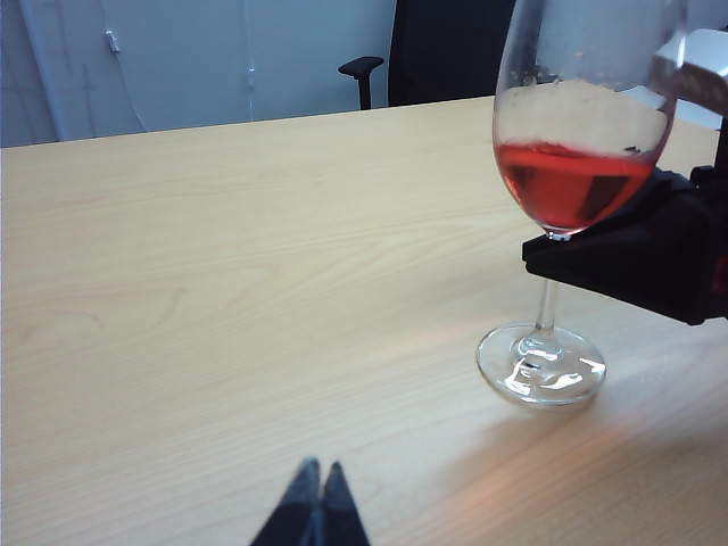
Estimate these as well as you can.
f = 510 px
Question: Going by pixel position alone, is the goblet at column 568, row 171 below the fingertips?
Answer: No.

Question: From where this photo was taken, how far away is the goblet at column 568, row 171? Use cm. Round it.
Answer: 22 cm.

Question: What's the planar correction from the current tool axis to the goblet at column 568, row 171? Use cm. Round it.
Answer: Right: 9 cm; up: 1 cm.

